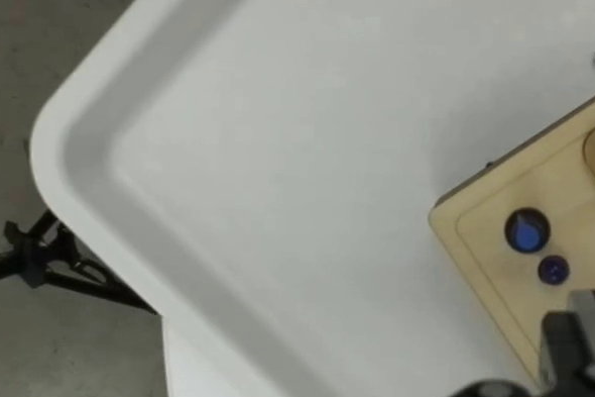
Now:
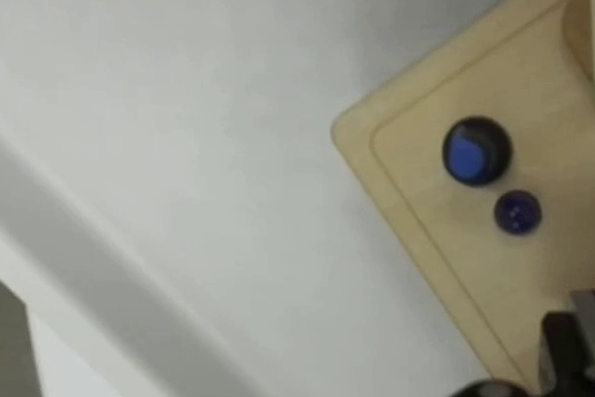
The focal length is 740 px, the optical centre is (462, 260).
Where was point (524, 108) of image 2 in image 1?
[559, 203]
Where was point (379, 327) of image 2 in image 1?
[442, 355]
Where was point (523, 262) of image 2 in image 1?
[557, 302]
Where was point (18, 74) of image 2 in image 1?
[178, 175]
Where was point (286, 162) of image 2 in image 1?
[377, 236]
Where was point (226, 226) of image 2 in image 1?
[329, 283]
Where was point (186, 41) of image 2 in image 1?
[307, 153]
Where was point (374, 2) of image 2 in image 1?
[445, 128]
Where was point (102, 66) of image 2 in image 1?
[243, 169]
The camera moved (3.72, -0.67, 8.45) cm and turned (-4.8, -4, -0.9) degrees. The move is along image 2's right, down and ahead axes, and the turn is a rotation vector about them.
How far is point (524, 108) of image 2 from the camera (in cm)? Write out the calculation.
Same point in image 1: (559, 203)
Lens distortion: small
Corrected for the turn = (559, 203) rotated by (4.8, 4, 0.9) degrees = (615, 141)
Parallax in x = 615 − 524 = 91 px
Pixels from centre = 615 − 462 = 153 px
Depth = (focal length × move right − pixels from centre × move ahead) / parallax = (740 × 3.72 − 153 × 8.45) / 91 = (2752.8 − 1292.85) / 91 = 1459.95 / 91 = 16.0 cm
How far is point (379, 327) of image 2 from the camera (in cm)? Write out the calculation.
Same point in image 1: (442, 355)
Lens distortion: small
Corrected for the turn = (442, 355) rotated by (4.8, 4, 0.9) degrees = (493, 293)
Parallax in x = 493 − 379 = 114 px
Pixels from centre = 493 − 462 = 31 px
Depth = (focal length × move right − pixels from centre × move ahead) / parallax = (740 × 3.72 − 31 × 8.45) / 114 = (2752.8 − 261.95) / 114 = 2490.85 / 114 = 21.8 cm
